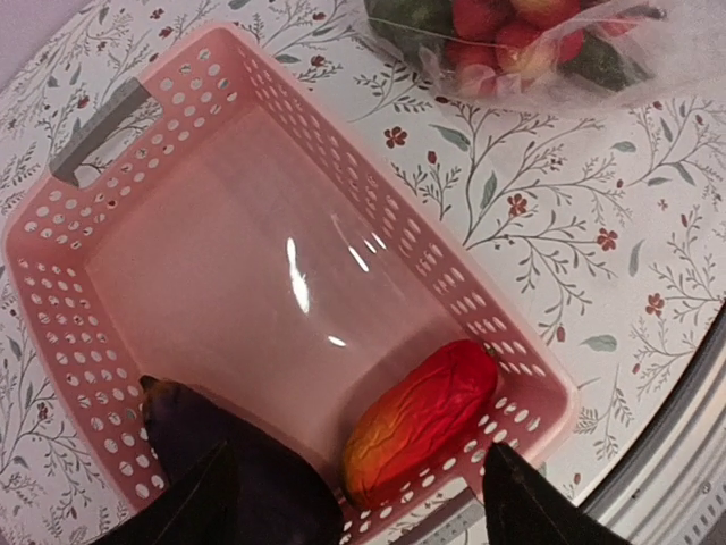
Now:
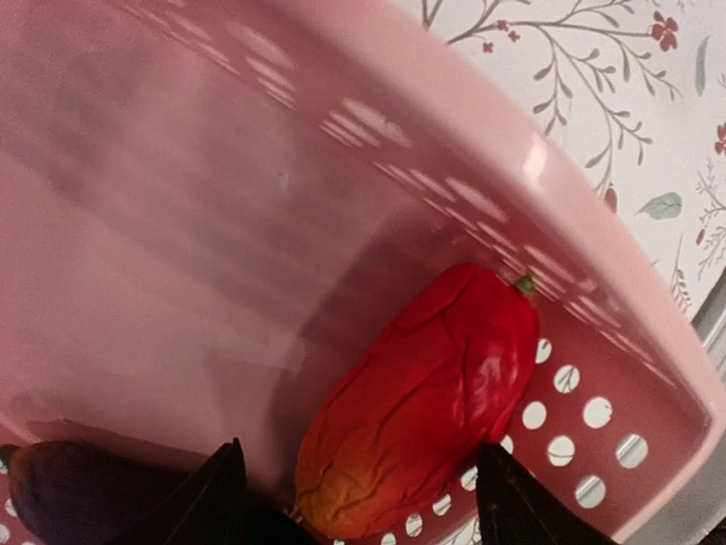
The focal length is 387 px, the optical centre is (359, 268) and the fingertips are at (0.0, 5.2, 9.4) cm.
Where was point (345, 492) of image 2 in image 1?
[378, 433]
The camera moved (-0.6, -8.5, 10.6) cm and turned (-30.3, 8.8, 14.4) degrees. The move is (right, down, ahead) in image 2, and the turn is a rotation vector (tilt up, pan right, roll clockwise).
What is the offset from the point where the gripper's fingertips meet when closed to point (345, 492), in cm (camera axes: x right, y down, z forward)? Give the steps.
Match in image 1: (378, 433)
Lens distortion: significant, but it mostly cancels in the depth
Corrected for the turn = (378, 433) rotated by (30.3, -8.8, -14.4) degrees = (331, 219)
Parallax in y = 219 - 492 = -273 px
Pixels from centre = 219 - 268 = -49 px
Depth = (focal length × move down - pixels from centre × move ahead) / parallax = (387 × (-8.5) - (-49) × 10.6) / (-273) = (-3289.5 - (-519.4)) / (-273) = -2770.1 / (-273) = 10.1 cm
Right of the camera ≈ -0.4 cm
Down from the camera ≈ 6.6 cm
From the fingertips = (right, down, depth) - fingertips = (-0.4, 6.6, 10.1) - (0.0, 5.2, 9.4) = (-0.4, 1.4, 0.7) cm
Between the fingers? maybe
